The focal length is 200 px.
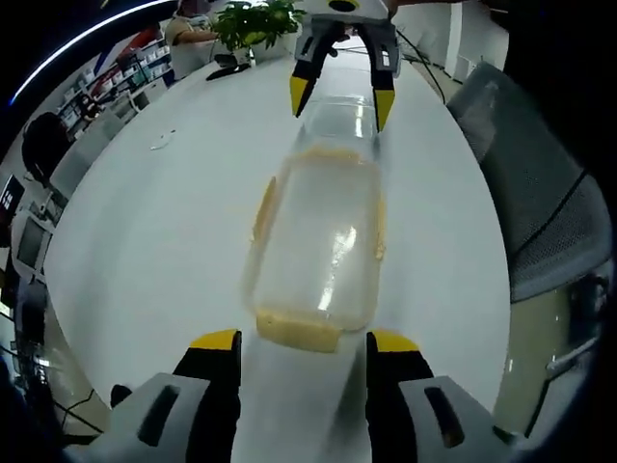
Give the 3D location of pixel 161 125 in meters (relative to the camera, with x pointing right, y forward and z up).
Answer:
(-0.384, 0.378, 0.300)

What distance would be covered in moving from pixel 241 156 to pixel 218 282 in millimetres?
167

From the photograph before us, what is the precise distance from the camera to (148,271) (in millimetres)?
181

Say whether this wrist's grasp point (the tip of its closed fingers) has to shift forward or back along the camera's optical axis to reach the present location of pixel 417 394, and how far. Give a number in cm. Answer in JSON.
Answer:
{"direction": "back", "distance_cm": 8.0}

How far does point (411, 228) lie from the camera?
0.579 feet

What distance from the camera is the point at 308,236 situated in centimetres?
18.2

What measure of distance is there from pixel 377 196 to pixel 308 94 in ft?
0.436

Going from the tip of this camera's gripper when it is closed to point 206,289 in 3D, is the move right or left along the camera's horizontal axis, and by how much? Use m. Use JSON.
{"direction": "left", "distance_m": 0.088}

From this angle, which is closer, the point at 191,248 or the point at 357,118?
the point at 191,248

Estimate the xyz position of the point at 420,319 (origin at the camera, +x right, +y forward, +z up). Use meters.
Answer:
(0.094, 0.138, -0.066)

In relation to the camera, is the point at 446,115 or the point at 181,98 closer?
the point at 446,115

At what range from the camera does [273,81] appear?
395 mm

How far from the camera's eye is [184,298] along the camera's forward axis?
0.537 feet

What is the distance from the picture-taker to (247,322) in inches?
5.94

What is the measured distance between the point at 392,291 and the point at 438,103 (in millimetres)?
444

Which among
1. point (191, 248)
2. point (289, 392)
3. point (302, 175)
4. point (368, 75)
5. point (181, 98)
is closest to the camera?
point (289, 392)

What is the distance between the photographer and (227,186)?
0.222 metres

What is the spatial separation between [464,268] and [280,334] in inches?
6.99

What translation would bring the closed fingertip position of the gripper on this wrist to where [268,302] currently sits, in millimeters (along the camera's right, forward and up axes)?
(-27, 33, -1)

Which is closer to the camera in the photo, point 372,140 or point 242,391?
point 242,391

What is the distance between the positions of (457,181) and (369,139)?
13.1 centimetres

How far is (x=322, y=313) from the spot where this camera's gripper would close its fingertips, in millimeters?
31

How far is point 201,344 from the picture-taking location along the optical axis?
77 mm

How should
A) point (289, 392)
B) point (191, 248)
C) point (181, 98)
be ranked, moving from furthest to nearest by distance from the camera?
point (181, 98) → point (191, 248) → point (289, 392)

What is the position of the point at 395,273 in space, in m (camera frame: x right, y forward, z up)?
(0.076, 0.159, -0.029)

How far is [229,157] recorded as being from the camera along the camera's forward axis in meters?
0.249

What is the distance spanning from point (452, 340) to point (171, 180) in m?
0.388
